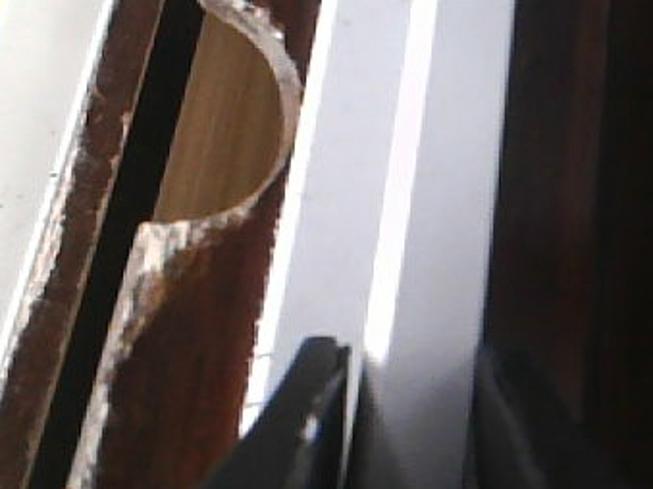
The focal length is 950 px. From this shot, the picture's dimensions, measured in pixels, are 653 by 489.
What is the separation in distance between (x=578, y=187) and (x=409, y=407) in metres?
0.078

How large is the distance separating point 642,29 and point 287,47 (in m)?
0.181

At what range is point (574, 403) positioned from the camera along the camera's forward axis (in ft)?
0.513

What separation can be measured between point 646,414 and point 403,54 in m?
0.172

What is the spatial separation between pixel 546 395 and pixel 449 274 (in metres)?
0.017

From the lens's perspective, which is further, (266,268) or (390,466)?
(266,268)

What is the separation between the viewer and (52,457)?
0.792 ft

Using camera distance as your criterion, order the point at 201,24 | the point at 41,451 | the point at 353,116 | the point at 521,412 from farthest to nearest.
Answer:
the point at 201,24 > the point at 41,451 > the point at 353,116 > the point at 521,412

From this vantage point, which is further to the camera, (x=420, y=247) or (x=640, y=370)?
(x=640, y=370)

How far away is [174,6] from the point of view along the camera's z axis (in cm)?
27.4

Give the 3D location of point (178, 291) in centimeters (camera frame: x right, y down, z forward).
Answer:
(-2.4, 0.7, 15.8)

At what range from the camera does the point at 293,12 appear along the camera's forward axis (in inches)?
6.80

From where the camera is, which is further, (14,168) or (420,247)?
(14,168)

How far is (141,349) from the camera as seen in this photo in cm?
15.5

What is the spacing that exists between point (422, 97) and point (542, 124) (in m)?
0.063

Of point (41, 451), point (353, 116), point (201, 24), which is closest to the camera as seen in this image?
point (353, 116)

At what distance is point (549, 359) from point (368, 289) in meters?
0.040

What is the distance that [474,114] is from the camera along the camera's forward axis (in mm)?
111

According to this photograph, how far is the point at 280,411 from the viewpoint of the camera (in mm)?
96

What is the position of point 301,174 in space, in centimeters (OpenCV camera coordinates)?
(-0.4, -1.0, 14.2)

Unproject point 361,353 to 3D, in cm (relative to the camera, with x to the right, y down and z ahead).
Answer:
(0.4, 1.2, 11.0)

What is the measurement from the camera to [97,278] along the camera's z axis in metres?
0.252

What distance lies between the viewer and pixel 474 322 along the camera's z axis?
106 millimetres
